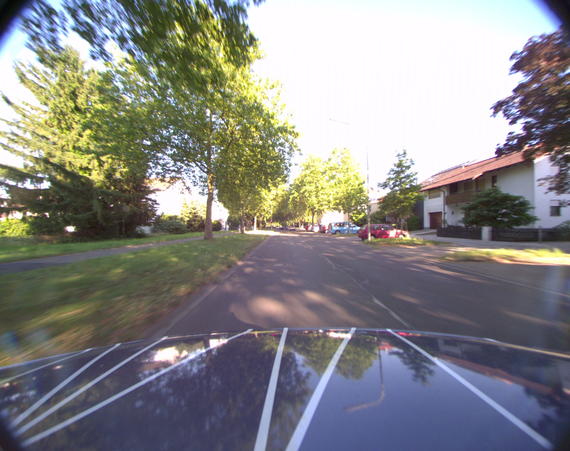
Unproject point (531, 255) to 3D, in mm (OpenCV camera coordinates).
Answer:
(10133, 1149, 8280)

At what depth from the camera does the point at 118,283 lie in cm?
521

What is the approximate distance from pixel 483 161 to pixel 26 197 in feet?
146

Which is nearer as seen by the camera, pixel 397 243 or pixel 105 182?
pixel 397 243

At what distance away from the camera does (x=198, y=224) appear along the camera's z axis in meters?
49.6

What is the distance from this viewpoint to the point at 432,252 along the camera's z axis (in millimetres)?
10294

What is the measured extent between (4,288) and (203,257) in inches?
217

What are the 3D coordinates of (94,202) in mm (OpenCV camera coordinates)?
(-18975, -2521, 19791)

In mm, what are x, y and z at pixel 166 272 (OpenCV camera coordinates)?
(-3583, 1346, 5984)

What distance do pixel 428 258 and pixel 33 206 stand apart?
28318 millimetres

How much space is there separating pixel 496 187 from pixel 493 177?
970 millimetres

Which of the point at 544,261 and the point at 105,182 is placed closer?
the point at 544,261

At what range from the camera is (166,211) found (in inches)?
1849

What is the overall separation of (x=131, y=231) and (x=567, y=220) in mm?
43762

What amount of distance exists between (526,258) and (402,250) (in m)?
4.60

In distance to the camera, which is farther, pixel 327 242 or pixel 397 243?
pixel 327 242

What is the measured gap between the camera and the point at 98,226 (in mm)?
22806

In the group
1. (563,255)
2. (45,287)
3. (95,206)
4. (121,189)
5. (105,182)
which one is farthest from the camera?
(121,189)

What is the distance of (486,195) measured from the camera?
15.6m

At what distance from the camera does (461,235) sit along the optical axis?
1927 cm

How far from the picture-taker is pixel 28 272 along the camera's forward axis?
6649 mm

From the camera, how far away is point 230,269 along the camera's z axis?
753 centimetres

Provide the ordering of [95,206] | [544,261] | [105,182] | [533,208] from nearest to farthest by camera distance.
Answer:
[544,261]
[533,208]
[95,206]
[105,182]
